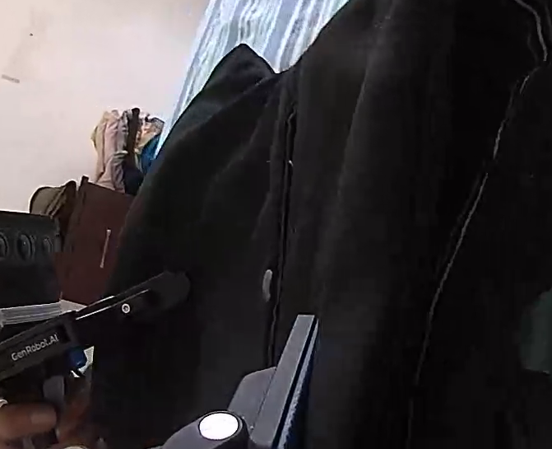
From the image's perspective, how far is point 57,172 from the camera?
206.2 cm

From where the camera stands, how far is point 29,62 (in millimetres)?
2021

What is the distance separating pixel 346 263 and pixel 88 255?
1733 mm

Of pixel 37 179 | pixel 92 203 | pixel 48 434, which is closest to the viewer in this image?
pixel 48 434

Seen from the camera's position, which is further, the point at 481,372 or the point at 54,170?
the point at 54,170

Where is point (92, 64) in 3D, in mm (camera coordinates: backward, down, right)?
(-2139, -702, -873)

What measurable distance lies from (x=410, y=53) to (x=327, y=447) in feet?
0.265

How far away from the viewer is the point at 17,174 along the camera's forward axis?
6.543ft

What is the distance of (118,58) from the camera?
2.187 m

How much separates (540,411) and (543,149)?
58mm

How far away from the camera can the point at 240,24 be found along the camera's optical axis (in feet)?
2.239

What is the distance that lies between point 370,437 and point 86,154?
2231 mm

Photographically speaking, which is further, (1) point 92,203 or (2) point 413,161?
(1) point 92,203

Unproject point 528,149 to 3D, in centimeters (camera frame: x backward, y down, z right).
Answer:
(-9.9, -1.6, 5.5)

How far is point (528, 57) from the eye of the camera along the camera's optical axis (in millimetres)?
104

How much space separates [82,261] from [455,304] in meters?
1.749

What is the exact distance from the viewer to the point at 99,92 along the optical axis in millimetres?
2150

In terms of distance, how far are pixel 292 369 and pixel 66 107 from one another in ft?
7.454

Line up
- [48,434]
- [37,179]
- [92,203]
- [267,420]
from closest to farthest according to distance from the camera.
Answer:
[267,420] → [48,434] → [92,203] → [37,179]

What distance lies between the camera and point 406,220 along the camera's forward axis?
3.80 inches

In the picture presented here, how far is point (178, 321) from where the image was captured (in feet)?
0.878

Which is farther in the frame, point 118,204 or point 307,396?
point 118,204

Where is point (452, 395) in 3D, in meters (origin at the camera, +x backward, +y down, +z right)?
(-0.088, 0.033, 0.032)
